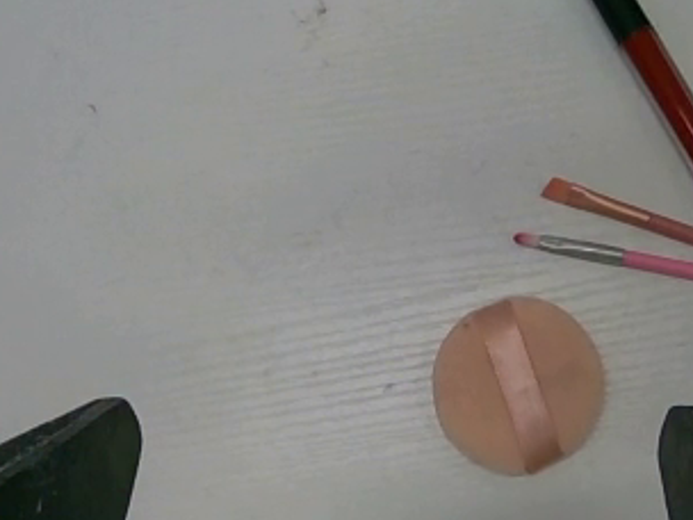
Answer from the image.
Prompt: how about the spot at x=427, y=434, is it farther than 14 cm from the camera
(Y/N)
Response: Y

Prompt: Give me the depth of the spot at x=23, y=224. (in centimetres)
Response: roughly 35.0 cm

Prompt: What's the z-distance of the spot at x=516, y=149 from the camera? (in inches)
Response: roughly 12.5 in

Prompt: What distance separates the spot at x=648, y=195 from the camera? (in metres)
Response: roughly 0.305 m

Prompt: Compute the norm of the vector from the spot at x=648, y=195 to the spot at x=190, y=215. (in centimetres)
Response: roughly 16.6 cm

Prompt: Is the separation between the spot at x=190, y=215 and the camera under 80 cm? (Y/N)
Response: Y

